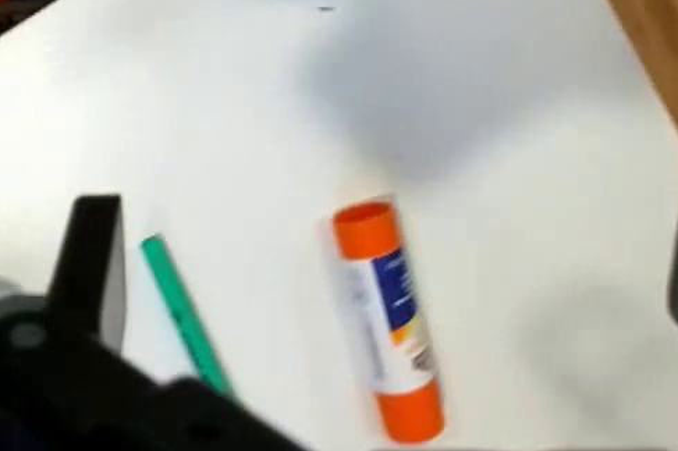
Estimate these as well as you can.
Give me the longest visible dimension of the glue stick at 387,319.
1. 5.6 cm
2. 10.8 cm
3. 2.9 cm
2

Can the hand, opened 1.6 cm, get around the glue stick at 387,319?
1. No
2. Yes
1

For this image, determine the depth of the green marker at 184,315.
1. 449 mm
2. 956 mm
1

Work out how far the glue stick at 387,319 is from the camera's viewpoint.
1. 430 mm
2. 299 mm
1

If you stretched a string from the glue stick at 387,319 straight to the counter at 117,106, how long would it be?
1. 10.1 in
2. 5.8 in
2

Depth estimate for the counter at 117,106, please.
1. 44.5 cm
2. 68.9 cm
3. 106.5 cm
1

